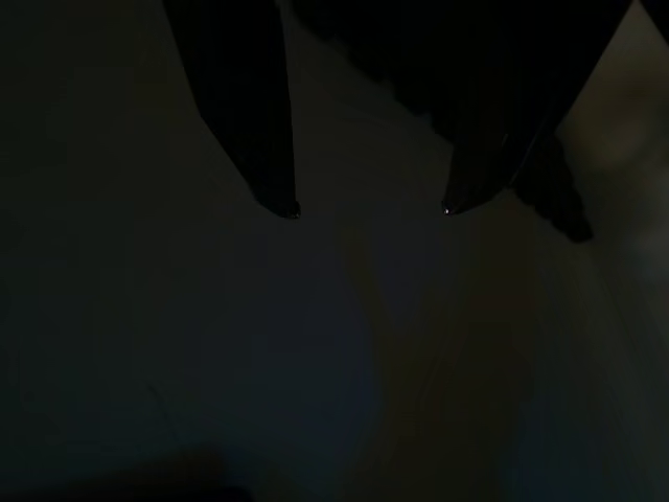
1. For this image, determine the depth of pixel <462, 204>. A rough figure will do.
10 cm
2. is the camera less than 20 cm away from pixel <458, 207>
yes
